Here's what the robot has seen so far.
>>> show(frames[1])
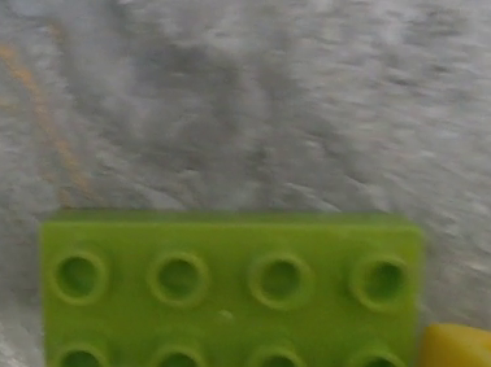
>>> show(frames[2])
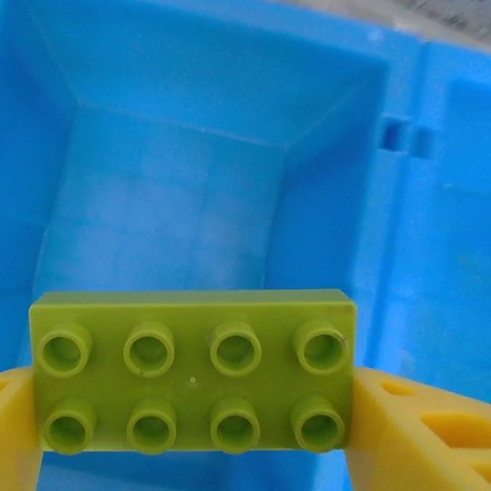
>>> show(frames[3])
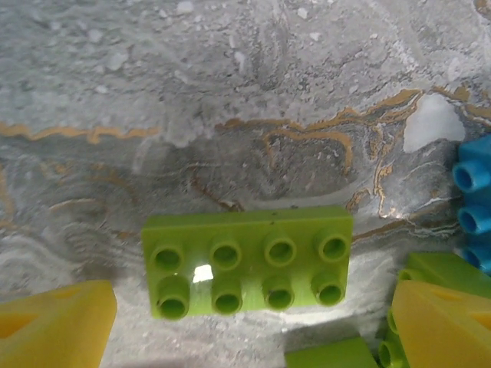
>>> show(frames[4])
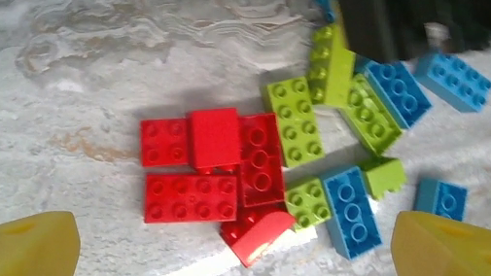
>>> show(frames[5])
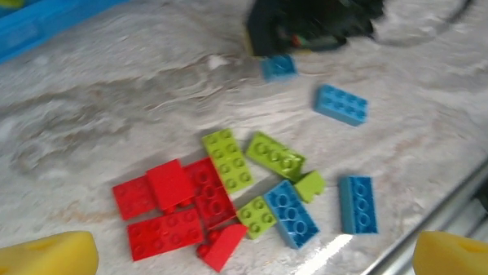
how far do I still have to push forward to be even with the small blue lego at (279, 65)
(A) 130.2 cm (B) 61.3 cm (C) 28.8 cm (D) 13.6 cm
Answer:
C
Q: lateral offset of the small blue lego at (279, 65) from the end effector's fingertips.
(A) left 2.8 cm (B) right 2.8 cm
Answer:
B
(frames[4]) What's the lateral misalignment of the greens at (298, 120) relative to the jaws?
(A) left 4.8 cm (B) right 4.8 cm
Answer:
B
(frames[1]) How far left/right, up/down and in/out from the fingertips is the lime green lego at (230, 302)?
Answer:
right 0.8 cm, up 1.5 cm and back 0.3 cm
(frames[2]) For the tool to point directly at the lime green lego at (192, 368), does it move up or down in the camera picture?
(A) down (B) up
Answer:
B
